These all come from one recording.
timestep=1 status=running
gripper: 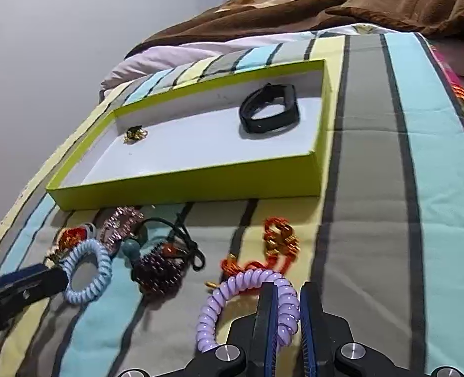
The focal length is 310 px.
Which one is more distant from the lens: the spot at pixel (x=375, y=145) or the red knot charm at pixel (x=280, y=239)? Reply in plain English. The spot at pixel (x=375, y=145).
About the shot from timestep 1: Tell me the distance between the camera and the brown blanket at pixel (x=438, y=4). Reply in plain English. 41.9 cm or so.
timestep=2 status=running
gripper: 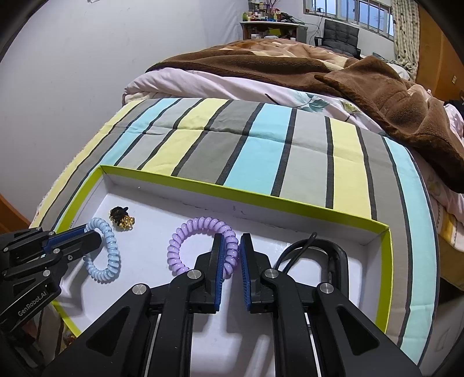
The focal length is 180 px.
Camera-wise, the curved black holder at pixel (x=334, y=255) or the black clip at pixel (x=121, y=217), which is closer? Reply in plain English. The curved black holder is the nearer one.
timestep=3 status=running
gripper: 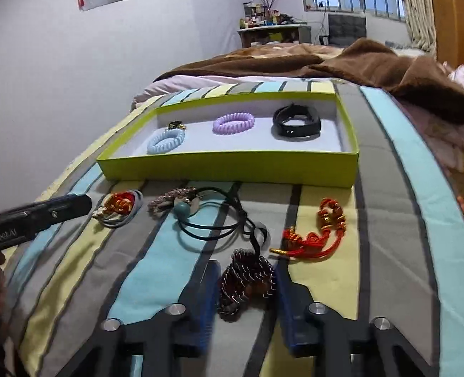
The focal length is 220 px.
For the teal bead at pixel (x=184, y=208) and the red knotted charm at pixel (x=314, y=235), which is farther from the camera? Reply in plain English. The teal bead sits farther back.
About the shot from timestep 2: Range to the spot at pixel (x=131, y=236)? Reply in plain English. About 14.1 cm from the camera.
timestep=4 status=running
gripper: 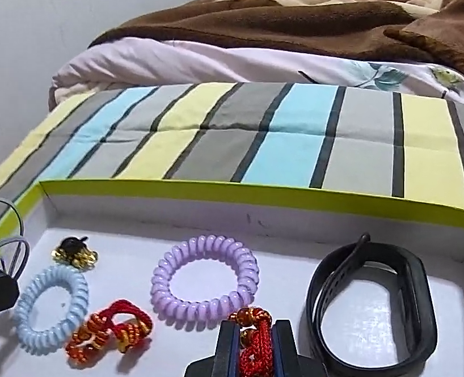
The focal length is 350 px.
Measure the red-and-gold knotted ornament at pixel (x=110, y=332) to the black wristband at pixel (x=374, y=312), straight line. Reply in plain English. Best guess: 12.7 cm.
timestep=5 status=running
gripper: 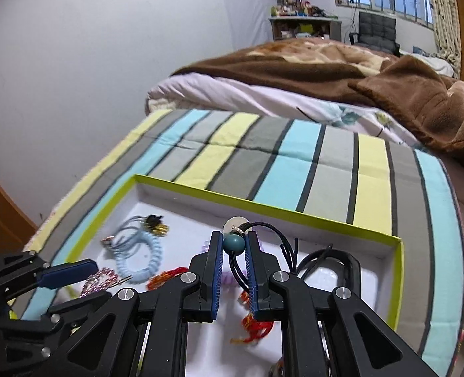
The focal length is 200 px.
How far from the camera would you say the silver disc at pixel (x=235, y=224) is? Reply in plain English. Close to 12.9 cm.
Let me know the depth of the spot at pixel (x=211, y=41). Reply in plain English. Depth: 136.4 cm.
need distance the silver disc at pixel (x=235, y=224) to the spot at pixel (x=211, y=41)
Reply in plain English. approx 176.4 cm
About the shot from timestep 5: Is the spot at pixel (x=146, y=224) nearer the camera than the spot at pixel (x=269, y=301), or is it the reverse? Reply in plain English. Pretty sure it's the spot at pixel (x=269, y=301).
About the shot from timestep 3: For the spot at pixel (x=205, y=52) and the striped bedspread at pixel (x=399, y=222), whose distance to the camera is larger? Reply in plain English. Probably the spot at pixel (x=205, y=52).
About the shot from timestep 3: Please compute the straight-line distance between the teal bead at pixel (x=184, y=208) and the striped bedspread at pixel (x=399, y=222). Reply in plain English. I get 16.3 cm.
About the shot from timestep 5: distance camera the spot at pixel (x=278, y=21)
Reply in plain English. The depth is 171.5 cm.
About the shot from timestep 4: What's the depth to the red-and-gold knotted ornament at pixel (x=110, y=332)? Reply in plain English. Around 15.6 cm.
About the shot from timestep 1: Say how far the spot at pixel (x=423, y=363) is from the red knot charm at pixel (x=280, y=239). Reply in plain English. About 10.0 cm apart.
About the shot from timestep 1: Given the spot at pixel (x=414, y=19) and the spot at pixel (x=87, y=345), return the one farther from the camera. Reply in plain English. Probably the spot at pixel (x=414, y=19).
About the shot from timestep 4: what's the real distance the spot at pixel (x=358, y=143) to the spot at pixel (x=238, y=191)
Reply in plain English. Best guess: 11.3 cm.
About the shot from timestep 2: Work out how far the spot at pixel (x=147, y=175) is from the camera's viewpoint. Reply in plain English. The spot at pixel (x=147, y=175) sits about 14.2 cm away.
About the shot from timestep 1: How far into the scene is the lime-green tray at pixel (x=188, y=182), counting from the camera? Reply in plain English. 21.3 cm from the camera.
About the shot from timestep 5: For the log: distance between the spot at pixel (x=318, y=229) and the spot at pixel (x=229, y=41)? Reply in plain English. About 191.2 cm, straight-line.
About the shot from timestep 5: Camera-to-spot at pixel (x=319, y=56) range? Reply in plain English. The camera is 66.9 cm from the spot at pixel (x=319, y=56).
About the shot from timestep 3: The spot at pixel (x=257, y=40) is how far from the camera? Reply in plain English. Estimated at 222.5 cm.
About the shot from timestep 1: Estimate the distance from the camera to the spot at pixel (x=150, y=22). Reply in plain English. Maybe 161.4 cm.
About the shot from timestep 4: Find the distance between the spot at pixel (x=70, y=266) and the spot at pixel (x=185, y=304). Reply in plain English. About 8.1 cm apart.
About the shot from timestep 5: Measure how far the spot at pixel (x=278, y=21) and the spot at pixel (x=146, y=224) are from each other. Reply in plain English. Just about 255.6 cm.
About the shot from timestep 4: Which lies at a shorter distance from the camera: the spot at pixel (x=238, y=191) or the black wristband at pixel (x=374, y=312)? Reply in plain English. Going with the black wristband at pixel (x=374, y=312).
